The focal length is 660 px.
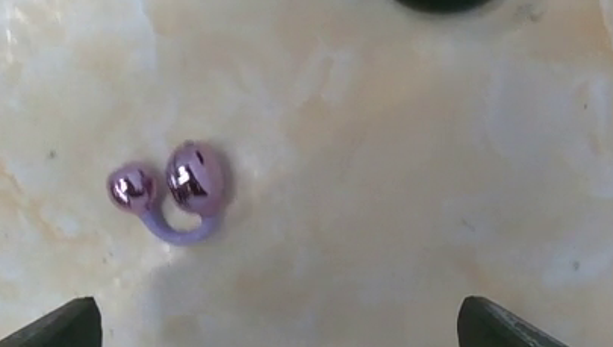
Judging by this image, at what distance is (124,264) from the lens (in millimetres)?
174

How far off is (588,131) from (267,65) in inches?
3.31

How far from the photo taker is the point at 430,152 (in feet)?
0.56

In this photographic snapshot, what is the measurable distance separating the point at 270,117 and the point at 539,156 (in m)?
0.07

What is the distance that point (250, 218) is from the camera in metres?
0.17

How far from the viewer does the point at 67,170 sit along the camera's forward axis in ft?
0.57

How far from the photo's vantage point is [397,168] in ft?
0.56

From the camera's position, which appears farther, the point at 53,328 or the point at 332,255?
the point at 332,255

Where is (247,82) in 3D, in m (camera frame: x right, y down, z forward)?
(-0.016, -0.023, 0.173)

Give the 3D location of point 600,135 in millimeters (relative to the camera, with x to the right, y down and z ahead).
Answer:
(75, -9, 169)

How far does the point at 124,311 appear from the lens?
173 millimetres

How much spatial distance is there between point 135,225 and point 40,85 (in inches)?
1.78

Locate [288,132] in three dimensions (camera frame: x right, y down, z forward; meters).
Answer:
(-0.005, -0.010, 0.173)

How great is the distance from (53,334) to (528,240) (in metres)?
0.12

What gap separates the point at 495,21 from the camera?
0.17 meters

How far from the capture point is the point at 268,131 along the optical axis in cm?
17.3

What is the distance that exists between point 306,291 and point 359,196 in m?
0.03

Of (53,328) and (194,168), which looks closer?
(53,328)

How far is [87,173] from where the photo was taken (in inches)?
6.88

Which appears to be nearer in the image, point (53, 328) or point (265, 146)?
point (53, 328)

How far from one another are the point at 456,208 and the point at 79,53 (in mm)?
107
